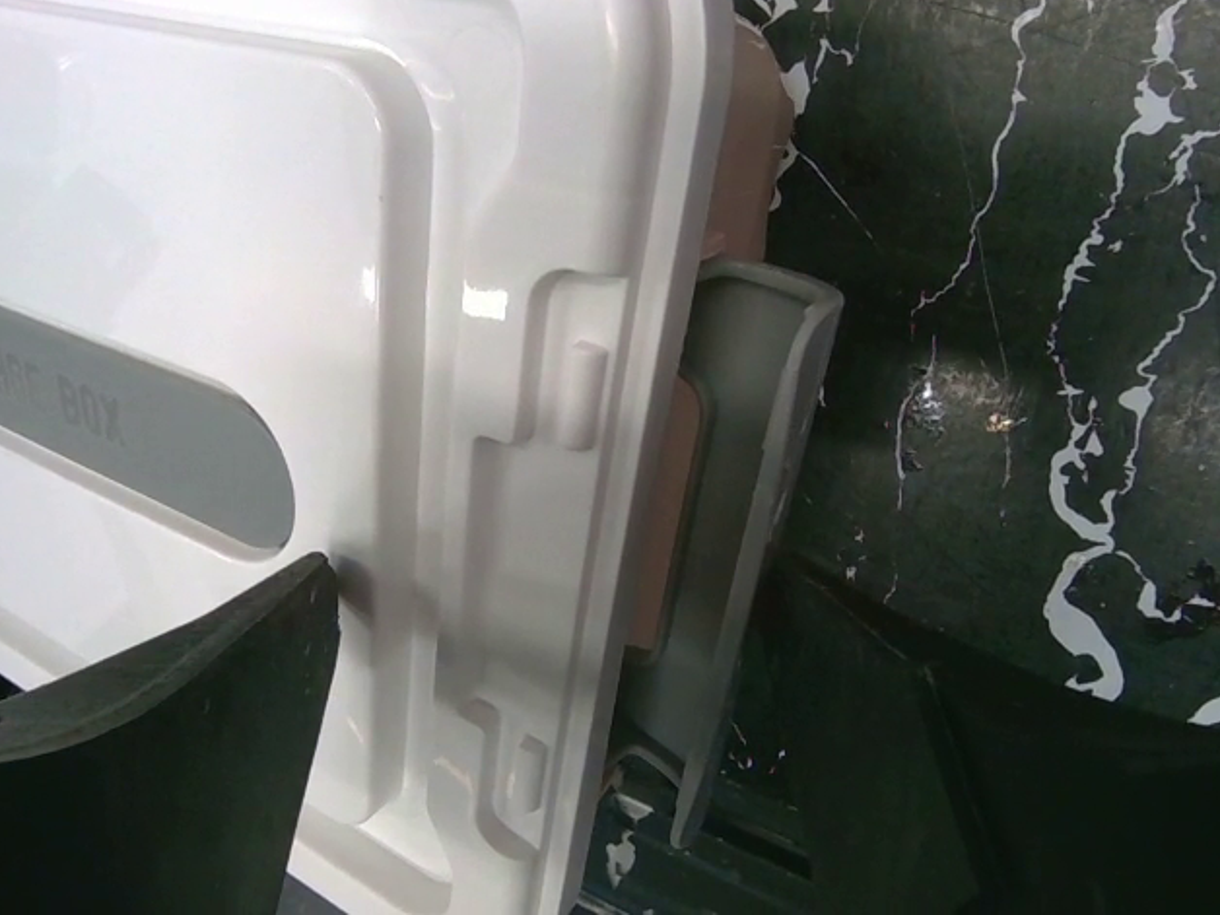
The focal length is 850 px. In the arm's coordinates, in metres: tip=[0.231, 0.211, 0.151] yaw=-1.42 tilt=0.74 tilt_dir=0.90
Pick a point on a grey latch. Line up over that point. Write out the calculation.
Grey latch: pixel (739, 488)
Going straight down, the gripper lands at: (550, 565)
Error right in the image: about 0.033 m
Error up in the image: about 0.021 m
Image right, in the arm's axes = (cos(yaw), sin(yaw)) = (cos(-1.42), sin(-1.42)) = (0.150, -0.989)
Image up, in the arm's axes = (-sin(yaw), cos(yaw)) = (0.989, 0.150)
Move = error right * image right + error up * image up = 0.033 * (0.150, -0.989) + 0.021 * (0.989, 0.150) = (0.026, -0.029) m
Target = tip + move = (0.231, 0.211) + (0.026, -0.029) = (0.257, 0.182) m
Distance to move = sqrt(0.026^2 + (-0.029)^2) = 0.039 m
Lined up already (within 0.02 m)? 0.039 >= 0.02, so no
